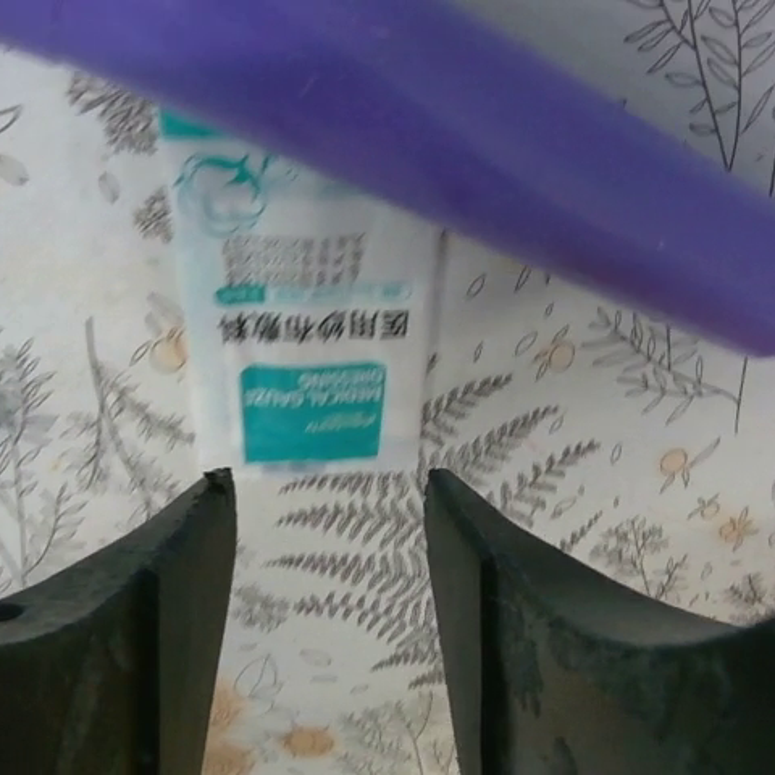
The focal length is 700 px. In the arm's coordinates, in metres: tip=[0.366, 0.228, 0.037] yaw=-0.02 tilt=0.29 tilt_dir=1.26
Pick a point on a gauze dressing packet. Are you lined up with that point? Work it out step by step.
Gauze dressing packet: at (304, 262)
Where the gripper would land: (318, 396)
Offset right in the image ~ -0.003 m
Offset up in the image ~ 0.036 m
Image right, in the arm's axes = (cos(yaw), sin(yaw)) = (cos(-0.02), sin(-0.02)) = (1.000, -0.020)
Image up, in the arm's axes = (-sin(yaw), cos(yaw)) = (0.020, 1.000)
Move = offset right * image right + offset up * image up = -0.003 * (1.000, -0.020) + 0.036 * (0.020, 1.000) = (-0.002, 0.036) m
New position = tip + move = (0.366, 0.228) + (-0.002, 0.036) = (0.364, 0.264) m
Length of the move = sqrt((-0.002)**2 + 0.036**2) = 0.036 m
Lined up (within 0.02 m)? 0.036 >= 0.02, so no
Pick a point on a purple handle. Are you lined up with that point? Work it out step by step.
Purple handle: at (380, 87)
Where the gripper would land: (318, 396)
Offset right in the image ~ 0.009 m
Offset up in the image ~ 0.077 m
Image right, in the arm's axes = (cos(yaw), sin(yaw)) = (cos(-0.02), sin(-0.02)) = (1.000, -0.020)
Image up, in the arm's axes = (-sin(yaw), cos(yaw)) = (0.020, 1.000)
Move = offset right * image right + offset up * image up = 0.009 * (1.000, -0.020) + 0.077 * (0.020, 1.000) = (0.011, 0.077) m
New position = tip + move = (0.366, 0.228) + (0.011, 0.077) = (0.377, 0.305) m
Length of the move = sqrt(0.011**2 + 0.077**2) = 0.078 m
Lined up (within 0.02 m)? 0.078 >= 0.02, so no
